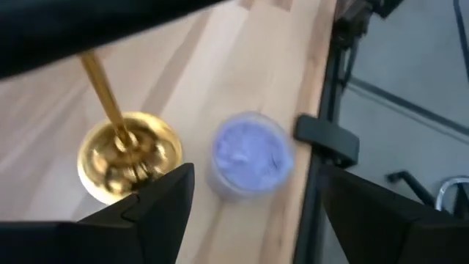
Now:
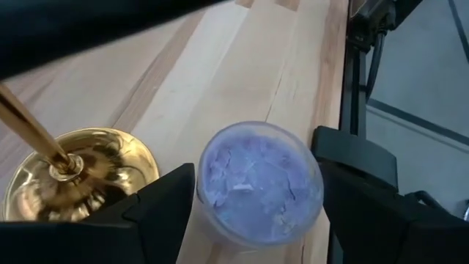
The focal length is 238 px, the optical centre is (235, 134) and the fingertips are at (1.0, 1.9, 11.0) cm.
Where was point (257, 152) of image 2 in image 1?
[252, 134]
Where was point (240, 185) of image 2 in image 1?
[239, 156]
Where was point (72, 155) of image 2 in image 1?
[128, 133]
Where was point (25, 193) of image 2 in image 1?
[97, 156]
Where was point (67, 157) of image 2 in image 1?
[127, 134]
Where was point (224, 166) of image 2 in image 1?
[228, 143]
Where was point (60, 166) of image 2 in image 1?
[121, 137]
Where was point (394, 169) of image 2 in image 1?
[356, 148]
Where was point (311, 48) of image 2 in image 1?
[299, 46]
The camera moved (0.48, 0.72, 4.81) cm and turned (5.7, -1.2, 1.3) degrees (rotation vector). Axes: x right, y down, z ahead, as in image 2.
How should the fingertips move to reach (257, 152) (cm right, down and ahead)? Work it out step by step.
Same point in image 1: (252, 134)
Lens distortion: small
Corrected for the turn = (252, 134) rotated by (-5.7, 1.2, -1.3) degrees = (257, 157)
Parallax in y = 157 - 152 = 5 px, too small to triangulate
Depth by eye ≈ 10.4 cm
Right of the camera = (x - centre x) * depth / focal length = (257 - 235) * 10.4 / 238 = 1.0 cm
Down from the camera = (y - centre y) * depth / focal length = (152 - 134) * 10.4 / 238 = 0.8 cm
Offset = (right, down, depth) - fingertips = (1.0, 0.8, 10.4) - (1.0, 1.9, 11.0) = (0.0, -1.1, -0.6) cm
Would closing now pinch that exact spot? maybe
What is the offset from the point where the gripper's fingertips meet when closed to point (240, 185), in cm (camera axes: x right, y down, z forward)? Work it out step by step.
Same point in image 1: (239, 156)
Lens distortion: small
Corrected for the turn = (239, 156) rotated by (-5.7, 1.2, -1.3) degrees = (245, 180)
Parallax in x = 245 - 240 = 5 px, too small to triangulate
Depth by eye ≈ 9.5 cm
Right of the camera = (x - centre x) * depth / focal length = (240 - 235) * 9.5 / 238 = 0.2 cm
Down from the camera = (y - centre y) * depth / focal length = (185 - 134) * 9.5 / 238 = 2.0 cm
Offset = (right, down, depth) - fingertips = (0.2, 2.0, 9.5) - (1.0, 1.9, 11.0) = (-0.8, 0.1, -1.5) cm
Would closing now pinch that exact spot? yes
